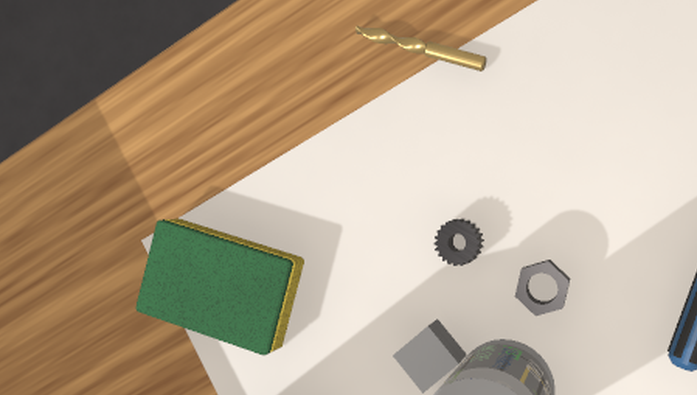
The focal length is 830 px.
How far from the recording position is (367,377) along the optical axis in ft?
1.550

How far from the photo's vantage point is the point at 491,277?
17.72 inches

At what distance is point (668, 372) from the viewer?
1.384 feet

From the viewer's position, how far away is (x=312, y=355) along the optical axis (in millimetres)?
482

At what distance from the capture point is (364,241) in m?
0.472

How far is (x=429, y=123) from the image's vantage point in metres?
0.460

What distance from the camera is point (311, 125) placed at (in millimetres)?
482
